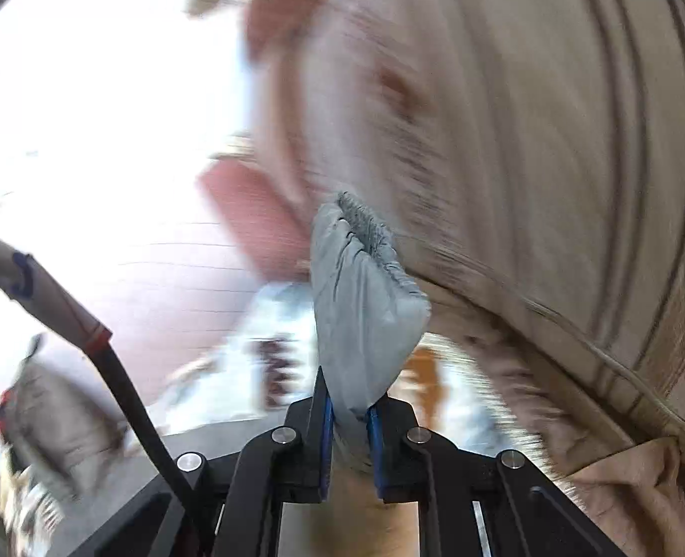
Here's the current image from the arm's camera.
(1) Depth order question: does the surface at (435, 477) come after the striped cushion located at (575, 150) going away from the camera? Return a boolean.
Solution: False
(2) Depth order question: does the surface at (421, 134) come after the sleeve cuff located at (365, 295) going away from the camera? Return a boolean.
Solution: True
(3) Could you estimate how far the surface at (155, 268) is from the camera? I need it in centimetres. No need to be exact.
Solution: 43 centimetres.
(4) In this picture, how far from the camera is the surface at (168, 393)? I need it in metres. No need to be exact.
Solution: 0.42 metres.
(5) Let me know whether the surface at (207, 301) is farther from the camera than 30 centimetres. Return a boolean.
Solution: True
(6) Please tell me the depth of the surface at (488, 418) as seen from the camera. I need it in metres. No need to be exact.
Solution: 0.20 metres.
